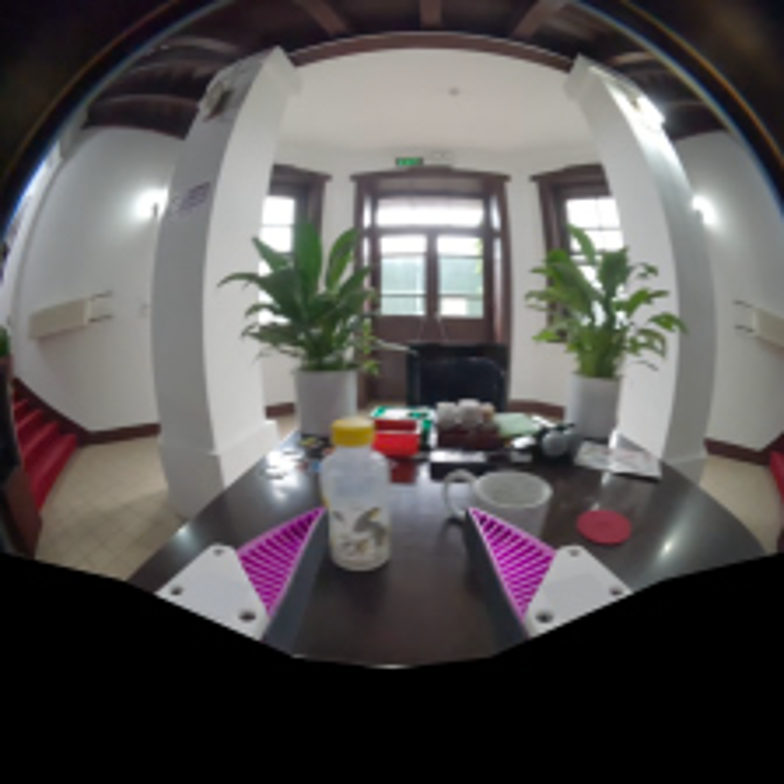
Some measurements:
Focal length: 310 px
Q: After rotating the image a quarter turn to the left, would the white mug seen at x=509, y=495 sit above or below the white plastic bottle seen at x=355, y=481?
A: above
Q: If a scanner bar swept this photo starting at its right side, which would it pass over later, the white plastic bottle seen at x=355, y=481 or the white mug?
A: the white plastic bottle
